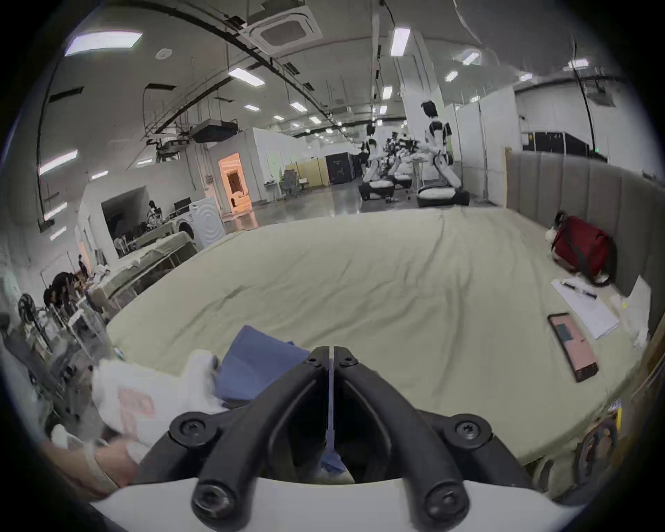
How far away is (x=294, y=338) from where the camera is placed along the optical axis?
1.162 feet

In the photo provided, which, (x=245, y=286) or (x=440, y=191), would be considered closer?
(x=245, y=286)

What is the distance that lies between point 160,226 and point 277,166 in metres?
5.859

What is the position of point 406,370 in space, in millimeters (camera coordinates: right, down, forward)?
(110, 155, 252)

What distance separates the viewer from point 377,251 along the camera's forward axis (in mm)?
622

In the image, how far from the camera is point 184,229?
2.368 m

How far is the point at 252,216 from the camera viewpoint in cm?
524.4

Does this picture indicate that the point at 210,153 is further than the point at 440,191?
Yes

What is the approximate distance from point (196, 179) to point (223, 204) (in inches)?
61.53

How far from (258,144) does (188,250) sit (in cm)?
603.9

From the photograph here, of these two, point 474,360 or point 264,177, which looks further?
point 264,177

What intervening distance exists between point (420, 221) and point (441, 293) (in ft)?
1.757

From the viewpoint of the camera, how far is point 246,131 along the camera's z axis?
5.630 metres

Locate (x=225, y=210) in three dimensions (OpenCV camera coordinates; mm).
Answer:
(-4416, -2334, 7171)

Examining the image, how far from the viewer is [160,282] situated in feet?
2.673

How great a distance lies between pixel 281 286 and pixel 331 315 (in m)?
0.207

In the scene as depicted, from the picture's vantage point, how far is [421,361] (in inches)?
10.19

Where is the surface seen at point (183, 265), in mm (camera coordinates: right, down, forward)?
(-916, -6, 980)

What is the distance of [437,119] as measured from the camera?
5.637 ft

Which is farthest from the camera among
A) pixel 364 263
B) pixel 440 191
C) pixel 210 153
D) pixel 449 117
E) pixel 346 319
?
pixel 210 153

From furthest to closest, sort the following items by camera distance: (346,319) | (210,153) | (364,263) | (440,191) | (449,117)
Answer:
(210,153), (449,117), (440,191), (364,263), (346,319)

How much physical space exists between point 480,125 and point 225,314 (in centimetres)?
387.0

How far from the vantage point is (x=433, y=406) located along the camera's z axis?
19.3 centimetres
